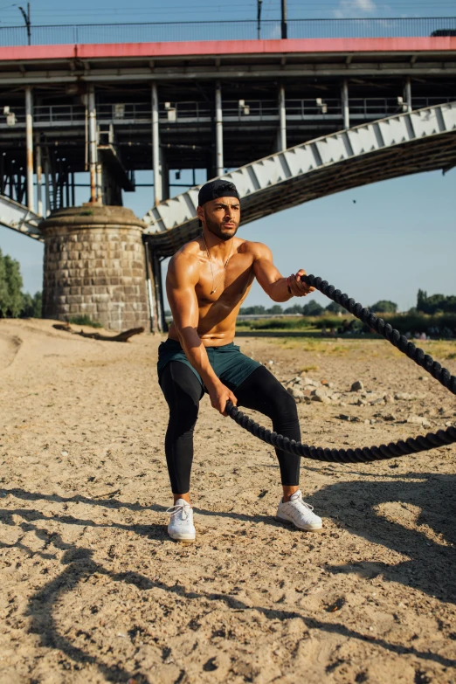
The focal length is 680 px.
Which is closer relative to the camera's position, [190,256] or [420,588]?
[420,588]

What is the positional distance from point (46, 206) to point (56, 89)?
218 inches

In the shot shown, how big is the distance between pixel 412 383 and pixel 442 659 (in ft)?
33.2

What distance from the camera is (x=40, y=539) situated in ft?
12.6

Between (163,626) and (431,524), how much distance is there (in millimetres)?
1904

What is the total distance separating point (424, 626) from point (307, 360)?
14622 millimetres

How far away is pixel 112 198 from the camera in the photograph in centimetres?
3662

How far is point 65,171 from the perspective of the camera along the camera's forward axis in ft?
132

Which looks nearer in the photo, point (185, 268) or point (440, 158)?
point (185, 268)

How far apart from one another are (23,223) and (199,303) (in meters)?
29.4

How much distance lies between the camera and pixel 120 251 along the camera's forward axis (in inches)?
1193

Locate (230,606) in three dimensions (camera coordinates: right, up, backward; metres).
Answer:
(0.01, -1.11, -2.87)

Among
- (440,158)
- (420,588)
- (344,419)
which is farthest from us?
(440,158)

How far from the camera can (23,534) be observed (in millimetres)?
3930

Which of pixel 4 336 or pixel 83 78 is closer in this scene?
pixel 4 336

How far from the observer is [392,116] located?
3003cm

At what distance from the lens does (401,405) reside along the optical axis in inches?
362

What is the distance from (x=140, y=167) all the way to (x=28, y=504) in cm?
4004

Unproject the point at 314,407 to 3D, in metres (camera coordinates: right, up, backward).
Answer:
(1.13, -0.86, -9.02)

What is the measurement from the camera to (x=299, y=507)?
12.9 ft

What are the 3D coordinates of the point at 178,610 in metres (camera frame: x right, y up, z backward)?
(-0.20, -1.11, -2.84)

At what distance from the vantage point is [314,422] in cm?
783

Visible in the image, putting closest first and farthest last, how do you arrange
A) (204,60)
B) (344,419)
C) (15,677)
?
1. (15,677)
2. (344,419)
3. (204,60)
